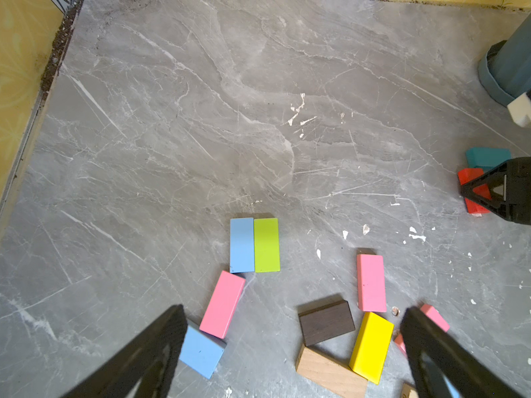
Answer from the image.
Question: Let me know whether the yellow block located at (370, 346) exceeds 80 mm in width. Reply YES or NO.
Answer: NO

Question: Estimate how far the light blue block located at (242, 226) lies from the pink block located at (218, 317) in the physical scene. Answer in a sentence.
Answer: From the pink block located at (218, 317) to the light blue block located at (242, 226) it is 97 mm.

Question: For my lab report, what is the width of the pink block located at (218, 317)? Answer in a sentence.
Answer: In reality, the pink block located at (218, 317) is 29 mm wide.

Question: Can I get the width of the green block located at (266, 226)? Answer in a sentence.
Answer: The true width of the green block located at (266, 226) is 30 mm.

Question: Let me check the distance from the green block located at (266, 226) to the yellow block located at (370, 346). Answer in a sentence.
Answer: The 3D distance between the green block located at (266, 226) and the yellow block located at (370, 346) comes to 173 mm.

